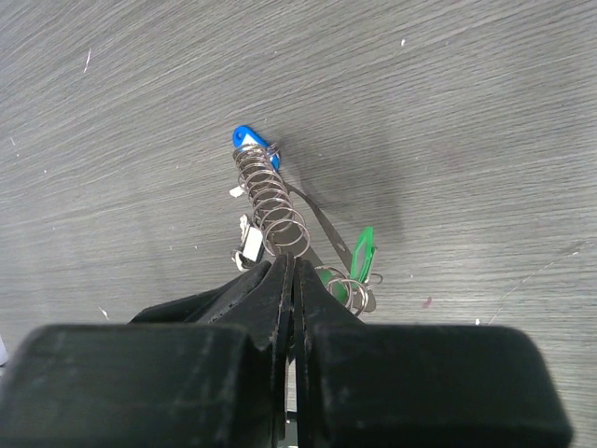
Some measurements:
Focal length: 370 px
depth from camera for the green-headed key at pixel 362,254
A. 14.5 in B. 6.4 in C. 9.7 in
C
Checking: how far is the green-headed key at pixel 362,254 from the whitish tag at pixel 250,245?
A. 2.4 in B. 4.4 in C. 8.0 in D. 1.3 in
B
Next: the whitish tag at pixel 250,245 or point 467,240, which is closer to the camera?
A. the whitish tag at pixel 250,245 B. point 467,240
B
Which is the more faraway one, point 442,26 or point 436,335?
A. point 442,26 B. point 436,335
A
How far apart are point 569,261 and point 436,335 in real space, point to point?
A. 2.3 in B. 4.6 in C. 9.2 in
C
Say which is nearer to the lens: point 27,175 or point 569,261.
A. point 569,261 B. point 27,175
A
